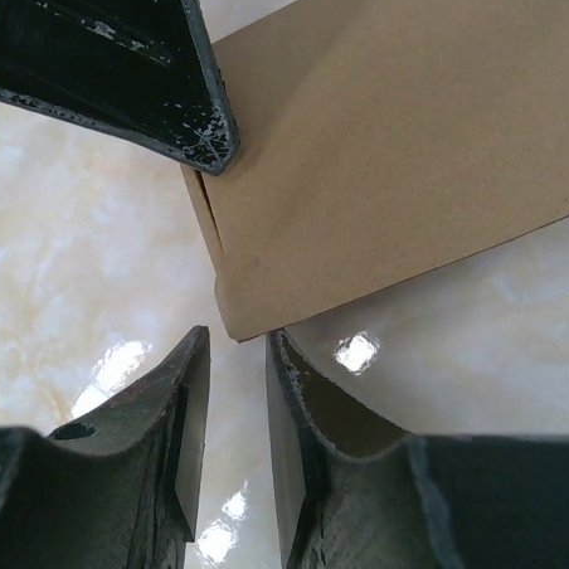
The plain brown cardboard box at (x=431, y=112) closer than 20 centimetres to the fingertips?
a: Yes b: No

a

